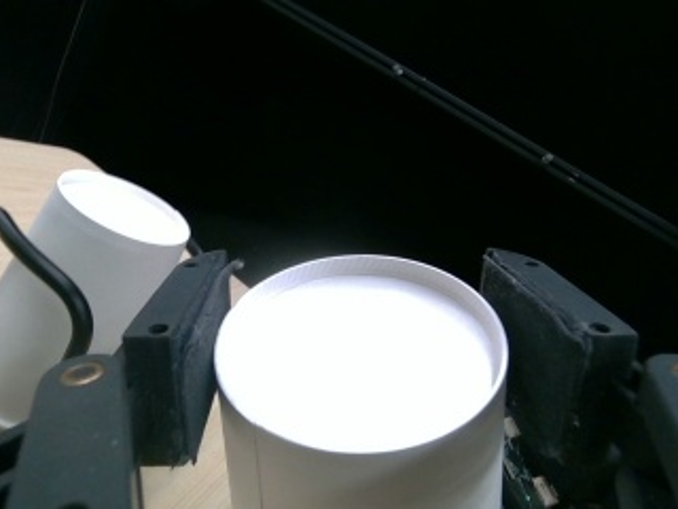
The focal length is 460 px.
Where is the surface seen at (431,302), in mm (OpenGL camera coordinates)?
(20, -10, -102)

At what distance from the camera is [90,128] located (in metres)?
1.362

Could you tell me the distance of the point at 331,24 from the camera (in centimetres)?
109.0

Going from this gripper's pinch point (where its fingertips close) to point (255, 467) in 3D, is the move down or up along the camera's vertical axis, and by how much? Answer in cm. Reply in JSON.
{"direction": "down", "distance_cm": 2.8}

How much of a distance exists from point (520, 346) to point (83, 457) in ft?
0.249

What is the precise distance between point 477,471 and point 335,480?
0.024 meters

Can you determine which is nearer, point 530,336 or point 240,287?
point 530,336

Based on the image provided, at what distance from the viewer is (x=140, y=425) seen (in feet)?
0.235

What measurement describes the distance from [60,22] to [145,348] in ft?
5.025

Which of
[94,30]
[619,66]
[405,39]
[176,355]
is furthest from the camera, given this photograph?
[94,30]

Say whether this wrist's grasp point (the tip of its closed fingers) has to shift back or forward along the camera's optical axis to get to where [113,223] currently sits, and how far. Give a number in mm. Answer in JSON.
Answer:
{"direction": "forward", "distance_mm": 47}

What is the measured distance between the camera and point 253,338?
91 millimetres

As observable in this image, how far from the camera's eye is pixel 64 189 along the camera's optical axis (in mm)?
161

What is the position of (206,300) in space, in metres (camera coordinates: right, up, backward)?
(-0.025, -0.009, -0.085)

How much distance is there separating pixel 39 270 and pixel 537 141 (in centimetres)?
101.6

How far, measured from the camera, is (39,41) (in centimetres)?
121.2

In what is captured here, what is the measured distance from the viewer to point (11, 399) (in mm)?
166

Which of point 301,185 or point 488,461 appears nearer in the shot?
point 488,461

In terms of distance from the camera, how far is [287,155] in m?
1.168

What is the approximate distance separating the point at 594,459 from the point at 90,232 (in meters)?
0.156

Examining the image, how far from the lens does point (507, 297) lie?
9.5 cm

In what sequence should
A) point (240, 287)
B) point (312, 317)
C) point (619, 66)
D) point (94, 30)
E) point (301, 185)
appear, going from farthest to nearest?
1. point (94, 30)
2. point (301, 185)
3. point (619, 66)
4. point (240, 287)
5. point (312, 317)

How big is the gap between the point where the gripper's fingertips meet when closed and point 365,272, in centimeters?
0.6

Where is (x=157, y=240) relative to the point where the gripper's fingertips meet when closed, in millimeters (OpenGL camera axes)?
(-71, 13, -57)

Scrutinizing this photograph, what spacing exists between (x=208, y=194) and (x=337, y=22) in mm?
547

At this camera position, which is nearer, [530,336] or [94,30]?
[530,336]

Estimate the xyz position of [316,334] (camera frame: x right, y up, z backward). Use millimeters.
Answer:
(-5, -16, -93)
